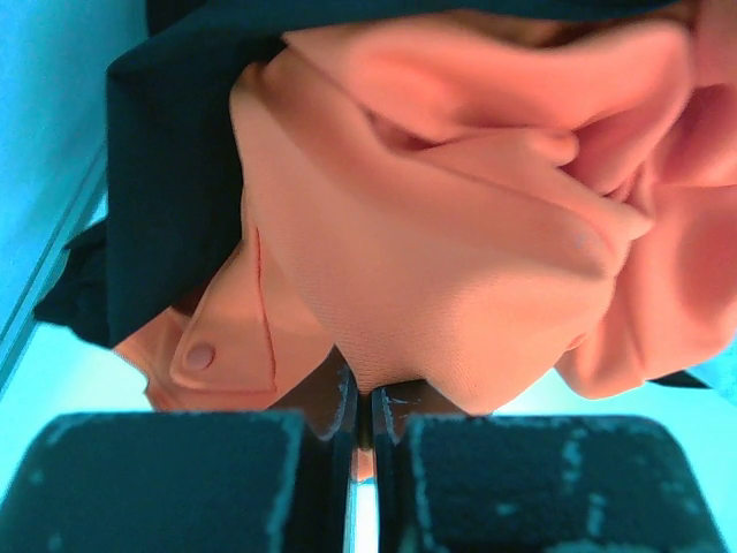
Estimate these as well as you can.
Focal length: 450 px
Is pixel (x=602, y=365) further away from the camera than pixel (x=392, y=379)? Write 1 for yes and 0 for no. 1
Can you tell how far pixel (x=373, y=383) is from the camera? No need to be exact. Approximately 0.10 m.
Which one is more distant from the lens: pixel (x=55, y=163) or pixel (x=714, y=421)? Pixel (x=714, y=421) is farther.
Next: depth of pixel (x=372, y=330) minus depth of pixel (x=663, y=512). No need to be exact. Pixel (x=372, y=330) sits 0.08 m further back.
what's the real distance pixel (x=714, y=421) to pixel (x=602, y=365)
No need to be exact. About 0.23 m, straight-line.
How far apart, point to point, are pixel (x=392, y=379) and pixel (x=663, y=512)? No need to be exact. Somewhere around 0.07 m.
